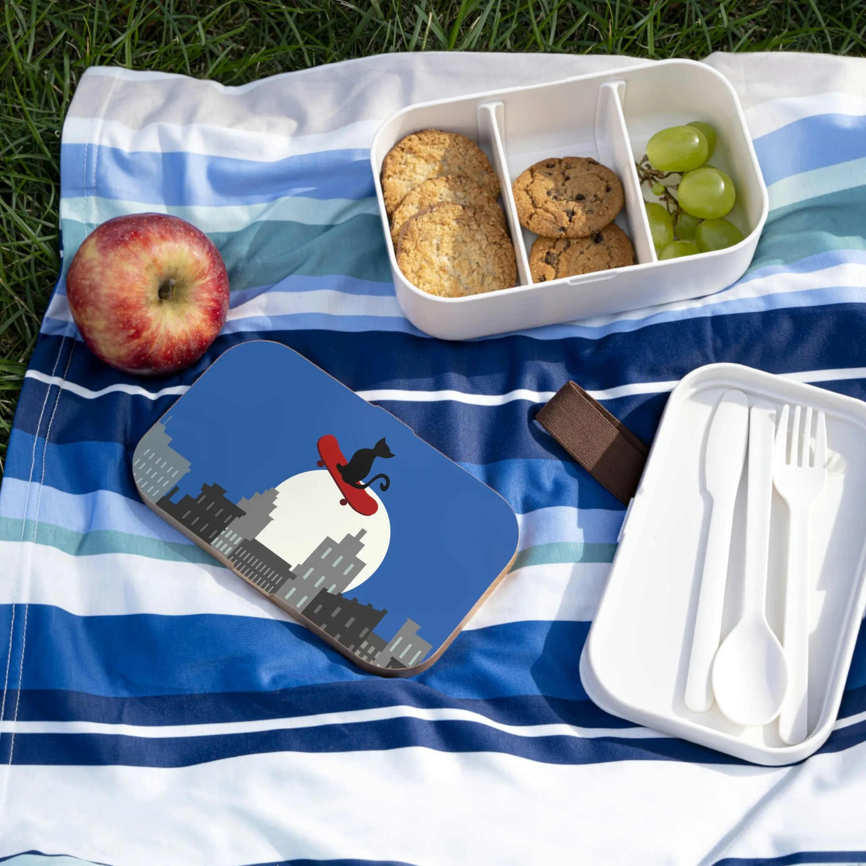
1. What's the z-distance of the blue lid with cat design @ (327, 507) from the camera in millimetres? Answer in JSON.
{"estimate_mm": 635}
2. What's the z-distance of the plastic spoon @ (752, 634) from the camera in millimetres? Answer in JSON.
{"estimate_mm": 597}
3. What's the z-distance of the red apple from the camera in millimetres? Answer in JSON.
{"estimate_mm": 632}
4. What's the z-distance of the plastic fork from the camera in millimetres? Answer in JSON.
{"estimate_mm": 601}
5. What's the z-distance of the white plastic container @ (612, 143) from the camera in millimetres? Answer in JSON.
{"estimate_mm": 661}
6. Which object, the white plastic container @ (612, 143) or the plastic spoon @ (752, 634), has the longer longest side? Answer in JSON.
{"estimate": "white plastic container"}
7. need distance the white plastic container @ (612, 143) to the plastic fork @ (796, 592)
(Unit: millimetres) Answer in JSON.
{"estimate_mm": 231}
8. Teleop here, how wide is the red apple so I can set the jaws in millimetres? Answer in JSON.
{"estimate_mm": 76}
